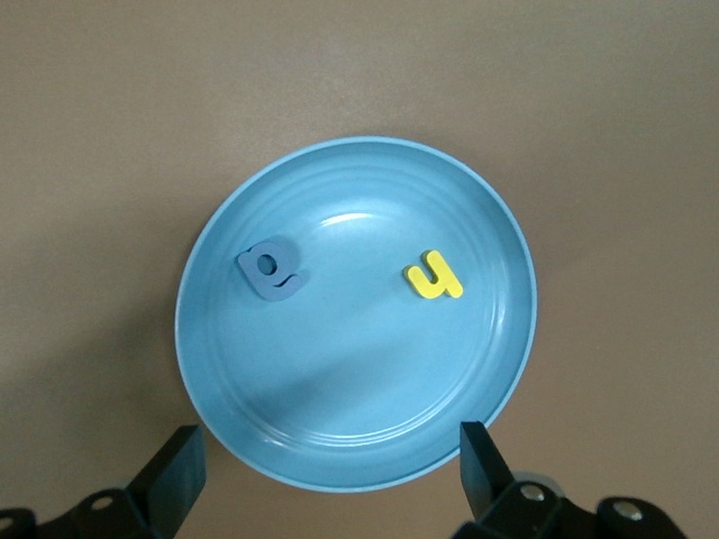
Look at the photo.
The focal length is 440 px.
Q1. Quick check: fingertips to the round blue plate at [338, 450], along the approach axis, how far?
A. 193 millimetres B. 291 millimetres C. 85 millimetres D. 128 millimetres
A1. C. 85 millimetres

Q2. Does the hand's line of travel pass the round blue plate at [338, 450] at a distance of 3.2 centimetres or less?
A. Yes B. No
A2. B. No

